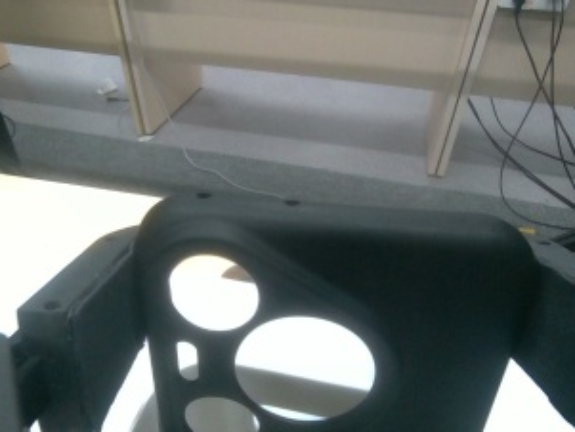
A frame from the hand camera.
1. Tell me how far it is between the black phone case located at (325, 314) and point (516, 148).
1.92 meters
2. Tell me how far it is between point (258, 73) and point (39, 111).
1.08 meters
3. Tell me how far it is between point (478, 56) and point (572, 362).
1.45 meters
